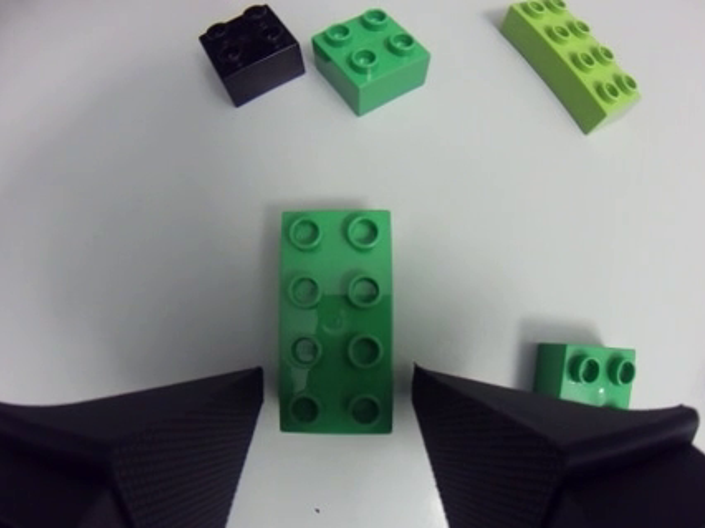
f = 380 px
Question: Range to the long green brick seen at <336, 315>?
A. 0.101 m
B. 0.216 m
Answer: A

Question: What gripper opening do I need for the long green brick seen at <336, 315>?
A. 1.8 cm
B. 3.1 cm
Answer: B

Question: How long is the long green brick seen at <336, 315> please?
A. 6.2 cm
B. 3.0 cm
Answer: A

